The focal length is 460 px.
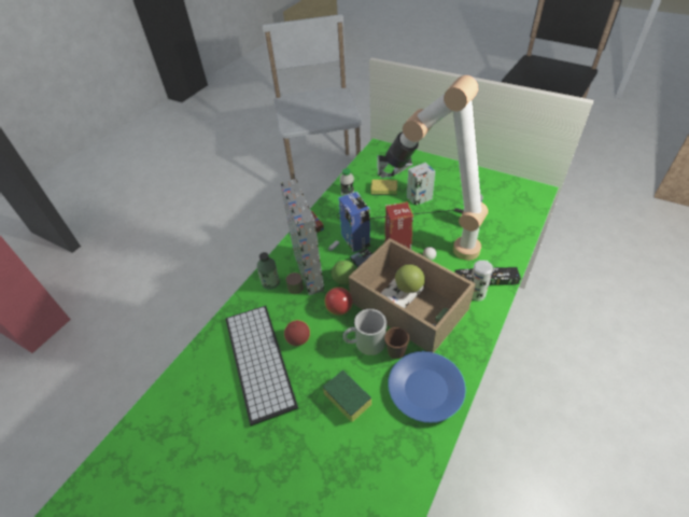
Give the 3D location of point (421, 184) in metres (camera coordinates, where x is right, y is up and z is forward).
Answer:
(0.277, 0.265, 1.671)

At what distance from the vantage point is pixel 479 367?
1.270 m

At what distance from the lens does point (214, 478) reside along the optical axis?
111.0cm

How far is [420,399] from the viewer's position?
3.983ft

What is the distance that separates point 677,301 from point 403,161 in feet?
5.224

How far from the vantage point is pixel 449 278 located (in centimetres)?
136.4

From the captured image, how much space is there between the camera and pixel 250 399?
122.6 cm

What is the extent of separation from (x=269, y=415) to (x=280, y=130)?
1.622m

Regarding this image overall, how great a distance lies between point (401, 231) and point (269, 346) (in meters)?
0.528

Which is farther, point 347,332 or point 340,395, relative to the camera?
point 347,332

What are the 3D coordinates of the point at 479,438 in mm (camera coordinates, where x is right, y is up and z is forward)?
(507, -676, 1743)

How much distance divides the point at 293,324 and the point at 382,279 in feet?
1.130

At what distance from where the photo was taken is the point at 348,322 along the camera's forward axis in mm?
1394

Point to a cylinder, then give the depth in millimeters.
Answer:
[295, 283], 1444 millimeters

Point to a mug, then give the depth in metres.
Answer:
[368, 325], 1.349 metres

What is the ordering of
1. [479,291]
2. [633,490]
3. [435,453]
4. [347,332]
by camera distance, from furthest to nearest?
[633,490] → [479,291] → [347,332] → [435,453]

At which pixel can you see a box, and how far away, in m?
(398, 224), 1.425 m

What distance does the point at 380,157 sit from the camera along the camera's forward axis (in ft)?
4.712

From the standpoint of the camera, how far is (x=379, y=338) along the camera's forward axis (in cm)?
126.5

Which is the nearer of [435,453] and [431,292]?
[435,453]
